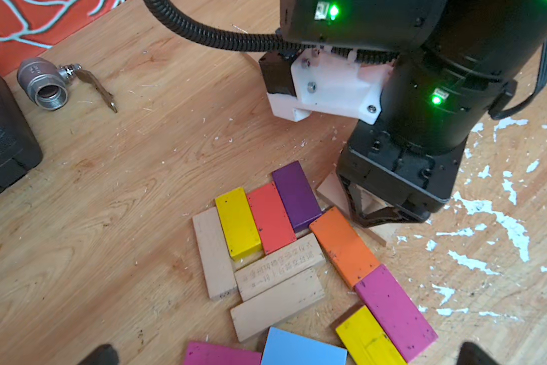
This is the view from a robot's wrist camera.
Operator: In a sideways sweep starting at the far right edge of the camera view, does the gripper line up with the orange block at <352, 257> before or after its current spot? Answer in JSON.
Robot: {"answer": "before"}
Operator: Would cropping away the right half of this picture keep the yellow block at <372, 349> in view? Answer in JSON.
Robot: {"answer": "no"}
Operator: Sideways bump of the yellow block at <372, 349> with the gripper: leading edge is left or right, camera view? Answer in JSON.
Robot: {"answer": "right"}
Operator: Nudging the orange block at <352, 257> sideways with fingers on its left side in the camera's view: away from the gripper or toward the gripper? Answer in JSON.
Robot: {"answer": "away from the gripper"}
Operator: With image rows numbered from the top starting at zero, is the row number of the yellow block at <372, 349> larger than that of the orange block at <352, 257>? Answer in JSON.
Robot: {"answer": "yes"}
